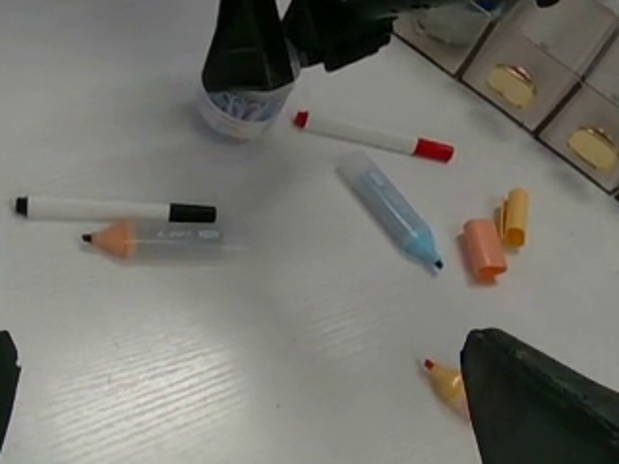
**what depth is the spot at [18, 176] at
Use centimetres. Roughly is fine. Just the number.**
46

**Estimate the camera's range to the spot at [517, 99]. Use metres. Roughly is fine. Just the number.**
0.60

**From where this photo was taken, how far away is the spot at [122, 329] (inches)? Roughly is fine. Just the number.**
17

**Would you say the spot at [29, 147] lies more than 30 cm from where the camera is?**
Yes

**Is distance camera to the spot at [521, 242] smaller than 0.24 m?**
No

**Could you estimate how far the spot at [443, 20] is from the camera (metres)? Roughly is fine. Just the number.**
0.61

